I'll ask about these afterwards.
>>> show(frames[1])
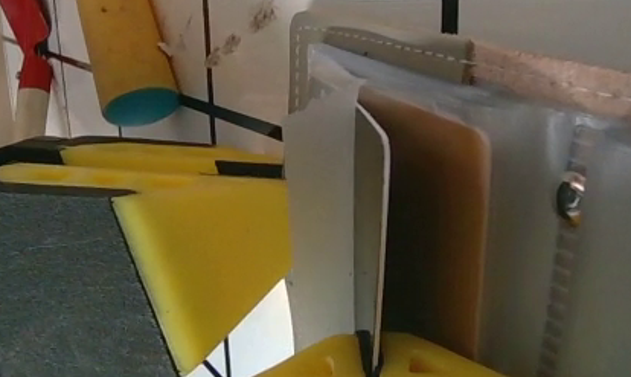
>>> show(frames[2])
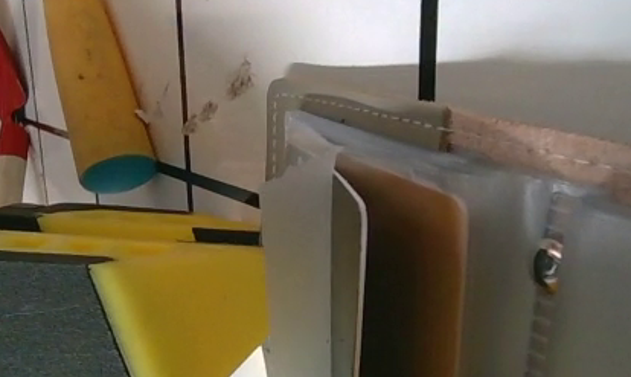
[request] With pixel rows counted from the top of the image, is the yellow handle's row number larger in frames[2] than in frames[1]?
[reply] yes
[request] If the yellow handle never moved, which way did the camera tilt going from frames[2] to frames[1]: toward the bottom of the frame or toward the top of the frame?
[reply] toward the bottom of the frame
